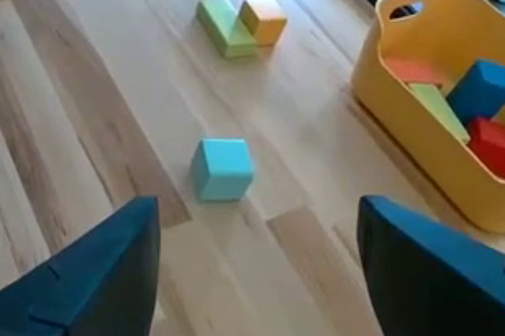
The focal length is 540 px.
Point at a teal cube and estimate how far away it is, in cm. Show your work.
Location: (222, 168)
Edge pixels: (223, 138), (223, 202)
Span in the image = 202 - 138 = 64 px
True span: about 4.1 cm
Depth = focal length * true span / span in the image = 540 * 4.1 / 64 = 34.6 cm
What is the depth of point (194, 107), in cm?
39.6
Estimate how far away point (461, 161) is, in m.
0.381
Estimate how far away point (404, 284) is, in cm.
8.5
